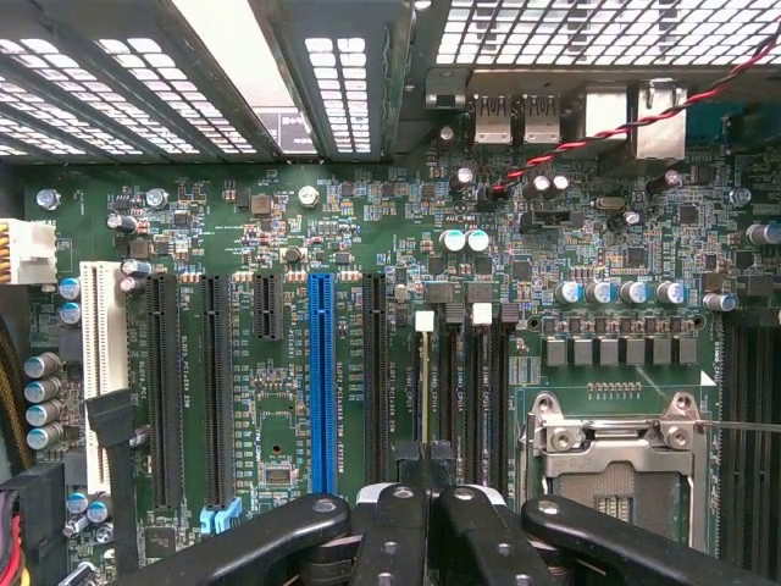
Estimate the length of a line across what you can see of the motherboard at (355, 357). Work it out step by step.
Actual size ≈ 27.0 cm
Edges: (42, 373), (723, 340)
Apparent size = sqrt((723 - 42)^2 + (373 - 340)^2) = 682 px
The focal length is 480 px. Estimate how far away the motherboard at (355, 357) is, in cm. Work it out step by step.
Depth = focal length * actual size / apparent size = 480 * 27.0 / 682 = 19.0 cm
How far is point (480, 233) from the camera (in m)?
0.18
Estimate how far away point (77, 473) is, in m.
0.19
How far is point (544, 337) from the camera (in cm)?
19.2
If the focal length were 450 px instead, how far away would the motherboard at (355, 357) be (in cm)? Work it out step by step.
Depth = focal length * actual size / apparent size = 450 * 27.0 / 682 = 17.8 cm
